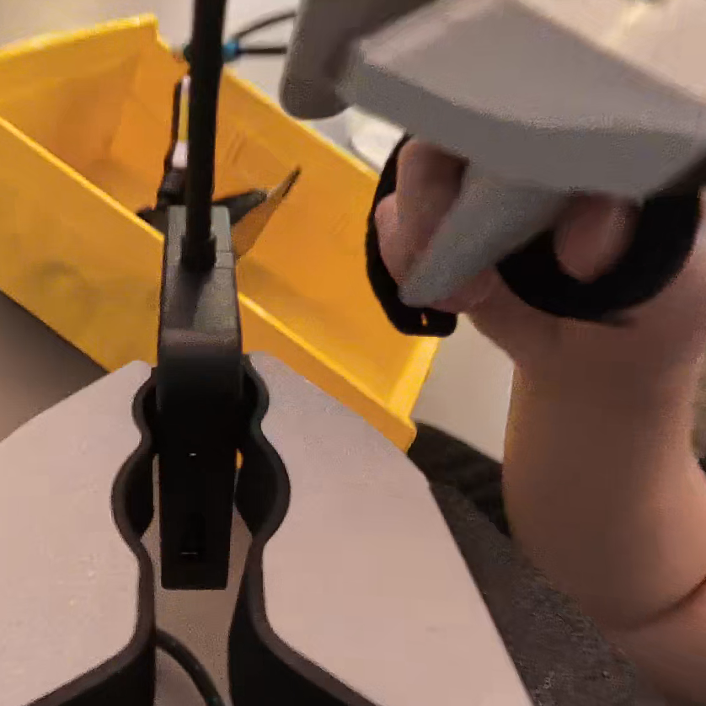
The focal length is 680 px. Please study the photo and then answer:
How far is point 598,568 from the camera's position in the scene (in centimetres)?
35.9

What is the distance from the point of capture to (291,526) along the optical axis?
0.086 m

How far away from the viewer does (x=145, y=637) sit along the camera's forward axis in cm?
6.7

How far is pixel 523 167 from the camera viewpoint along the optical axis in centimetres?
10.1

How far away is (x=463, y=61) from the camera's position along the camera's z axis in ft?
0.298

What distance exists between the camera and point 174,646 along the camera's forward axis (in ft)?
0.867

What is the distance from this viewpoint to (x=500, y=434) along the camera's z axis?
552 mm

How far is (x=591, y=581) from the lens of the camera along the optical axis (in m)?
0.369
